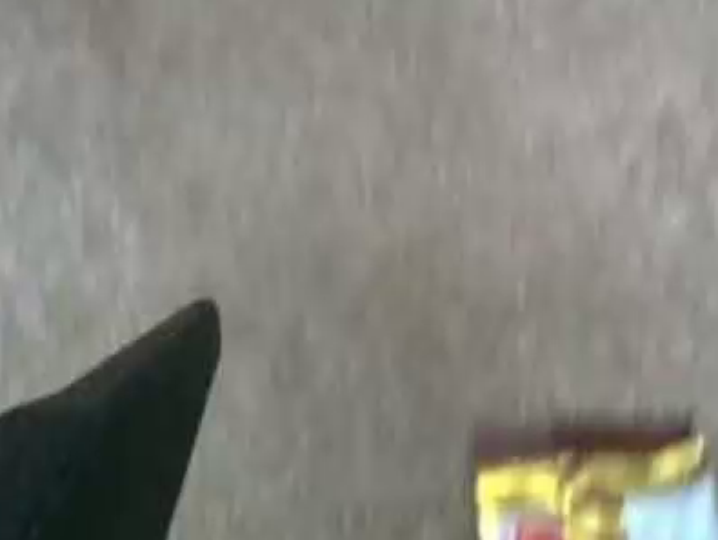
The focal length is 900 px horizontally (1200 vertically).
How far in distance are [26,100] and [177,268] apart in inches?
2.25

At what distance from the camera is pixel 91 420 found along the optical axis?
0.323 feet

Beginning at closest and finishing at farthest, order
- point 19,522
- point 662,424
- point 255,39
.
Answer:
1. point 19,522
2. point 662,424
3. point 255,39

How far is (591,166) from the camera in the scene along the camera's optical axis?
228 millimetres

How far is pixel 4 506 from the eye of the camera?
9.0 cm

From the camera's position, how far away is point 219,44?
250 millimetres

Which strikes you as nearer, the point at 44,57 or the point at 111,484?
the point at 111,484

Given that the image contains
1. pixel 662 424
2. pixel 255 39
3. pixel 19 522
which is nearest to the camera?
pixel 19 522

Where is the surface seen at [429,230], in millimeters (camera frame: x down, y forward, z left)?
(-8, 225, -18)

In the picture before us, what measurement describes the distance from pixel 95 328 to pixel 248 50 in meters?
0.069

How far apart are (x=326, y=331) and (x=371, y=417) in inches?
0.78

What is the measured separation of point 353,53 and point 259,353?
70mm

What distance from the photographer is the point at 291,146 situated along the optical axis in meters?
0.237

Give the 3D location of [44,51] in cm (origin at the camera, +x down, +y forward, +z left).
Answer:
(-4.4, 25.2, 8.2)

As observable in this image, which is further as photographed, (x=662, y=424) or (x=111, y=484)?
(x=662, y=424)

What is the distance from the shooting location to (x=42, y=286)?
226 mm

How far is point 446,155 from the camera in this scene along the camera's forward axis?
23.3 cm

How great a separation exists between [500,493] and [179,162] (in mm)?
103

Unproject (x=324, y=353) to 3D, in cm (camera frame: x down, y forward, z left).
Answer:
(1.4, 21.4, 0.7)

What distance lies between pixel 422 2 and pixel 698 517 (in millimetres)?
129

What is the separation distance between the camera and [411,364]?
212 millimetres

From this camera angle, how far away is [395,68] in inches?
9.63
